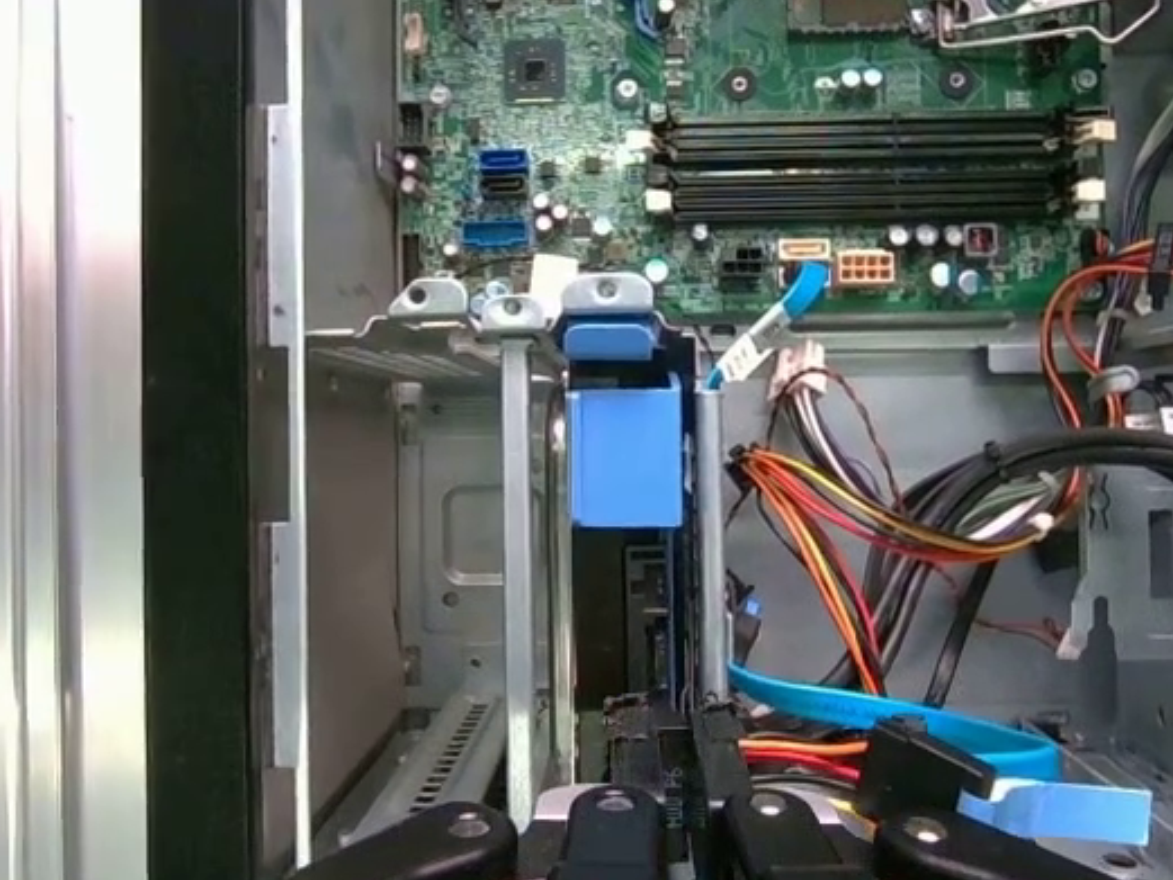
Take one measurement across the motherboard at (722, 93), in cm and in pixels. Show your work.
Physical size ~ 24.7 cm
Opposite edges: (401, 93), (1104, 93)
Size in the image = 1104 - 401 = 703 px
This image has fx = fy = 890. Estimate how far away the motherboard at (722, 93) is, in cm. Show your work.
Distance = focal length * physical size / size in the image = 890 * 24.7 / 703 = 31.3 cm
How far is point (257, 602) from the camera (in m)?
0.159
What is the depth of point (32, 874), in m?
0.337
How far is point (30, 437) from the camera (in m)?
0.341
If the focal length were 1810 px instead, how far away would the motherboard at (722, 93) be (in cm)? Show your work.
Distance = focal length * physical size / size in the image = 1810 * 24.7 / 703 = 63.6 cm
